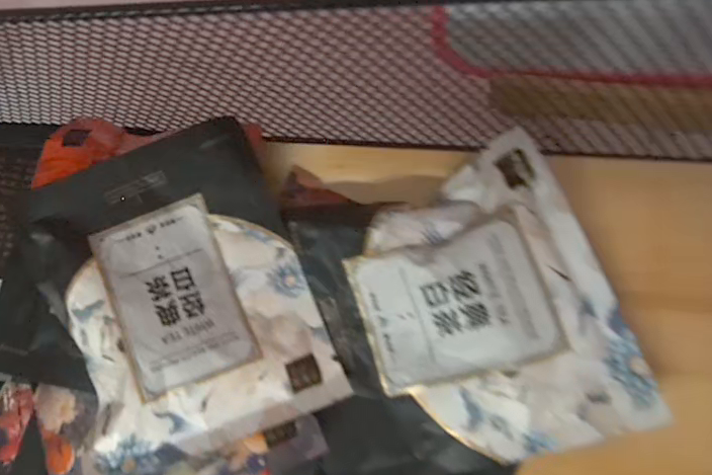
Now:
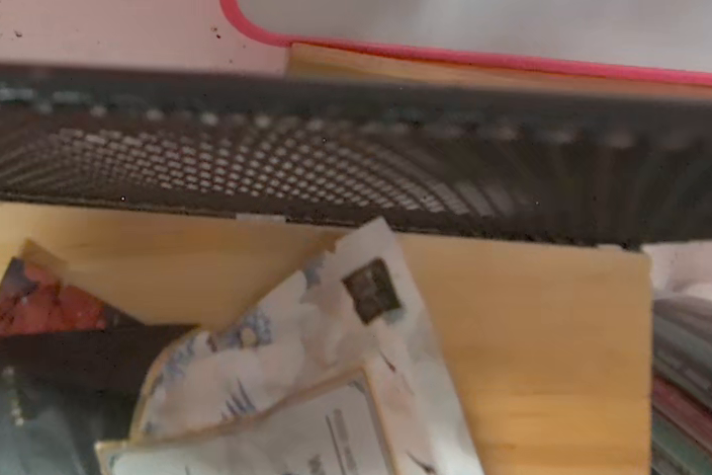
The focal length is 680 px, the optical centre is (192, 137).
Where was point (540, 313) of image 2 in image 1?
[658, 204]
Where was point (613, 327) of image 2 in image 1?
out of view
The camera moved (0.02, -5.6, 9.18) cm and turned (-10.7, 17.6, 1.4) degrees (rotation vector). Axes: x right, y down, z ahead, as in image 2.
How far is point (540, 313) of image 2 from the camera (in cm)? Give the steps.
Match in image 1: (658, 204)
Lens distortion: small, but non-square pixels can throw off triangulation
Depth by eye ~ 13.2 cm
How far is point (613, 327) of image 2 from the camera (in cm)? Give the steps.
Match in image 1: out of view, so can't triangulate
Depth by eye ~ 13.1 cm
